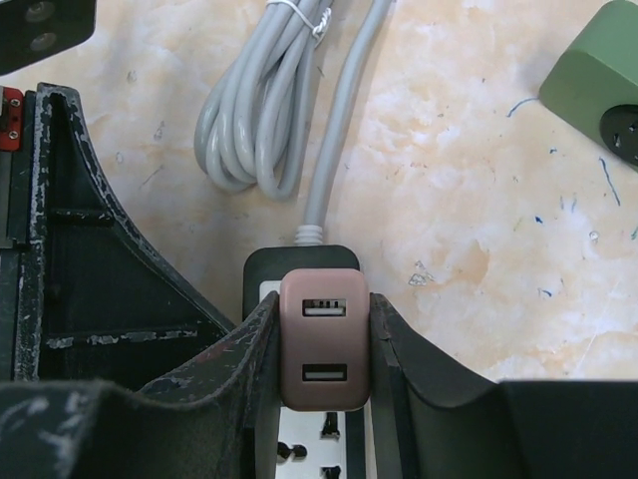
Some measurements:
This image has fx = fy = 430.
Query: What's the depth of the spot at pixel <295, 142> in this frame, in cm? Return JSON.
Result: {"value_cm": 21.0}
Query: Tell me the distance from the viewpoint to the spot at pixel <227, 199>. Give it in cm. Return JSON.
Result: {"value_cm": 22.0}
Query: Tell me the distance between the camera and the spot at pixel <540, 53>. Give it in cm. Return JSON.
Result: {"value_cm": 21.2}
Query: Could you estimate how far the spot at pixel <97, 211> is from the camera, in cm? Return JSON.
Result: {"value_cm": 13.6}
Query: What's the camera's distance to the spot at pixel <551, 107>, in cm? Return JSON.
Result: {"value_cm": 20.3}
Query: Checking: how far is the spot at pixel <605, 95> from the spot at pixel <227, 199>, in cm? Return JSON.
Result: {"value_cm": 17.7}
Query: Work out how far the spot at pixel <605, 95> is from the camera's viewpoint. Give it in cm. Return JSON.
Result: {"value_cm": 17.2}
Query: If I'm looking through this camera, how far away is the spot at pixel <188, 111>, in cm? Return JSON.
Result: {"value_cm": 23.3}
